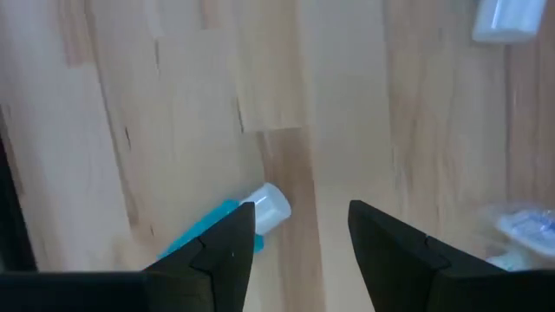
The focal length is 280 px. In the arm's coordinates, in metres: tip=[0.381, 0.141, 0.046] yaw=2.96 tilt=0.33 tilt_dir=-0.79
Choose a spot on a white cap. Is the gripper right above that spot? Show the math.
White cap: at (272, 207)
Going straight down, the gripper lands at: (322, 177)
Offset right in the picture ≈ -0.028 m
Offset up in the picture ≈ -0.016 m
Picture right, in the arm's axes = (cos(yaw), sin(yaw)) = (cos(2.96), sin(2.96)) = (-0.984, 0.181)
Picture up, in the arm's axes = (-sin(yaw), cos(yaw)) = (-0.181, -0.984)
Move = offset right * picture right + offset up * picture up = -0.028 * (-0.984, 0.181) + (-0.016) * (-0.181, -0.984) = (0.030, 0.011) m
Goal = tip + move = (0.381, 0.141) + (0.030, 0.011) = (0.411, 0.152) m
Distance to move = sqrt(0.030^2 + 0.011^2) = 0.032 m
Lined up (within 0.02 m)? 0.032 >= 0.02, so no
